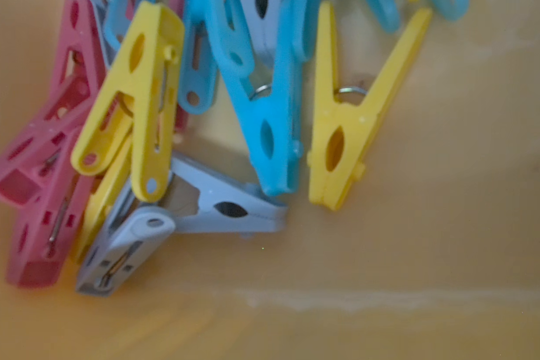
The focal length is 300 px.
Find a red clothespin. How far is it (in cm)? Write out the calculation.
Position in the image: (13, 178)
Opposite edges: (6, 202), (95, 18)
Span in the image = √((95 - 6)² + (202 - 18)²) = 204 px
Actual span ≈ 7.3 cm
Distance from the camera = focal length · actual span / span in the image = 300 · 7.3 / 204 = 10.7 cm
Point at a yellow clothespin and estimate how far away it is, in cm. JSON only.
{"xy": [346, 123], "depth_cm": 8.4}
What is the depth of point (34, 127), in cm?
10.7
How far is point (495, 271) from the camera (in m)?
0.081
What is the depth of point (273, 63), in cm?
9.5
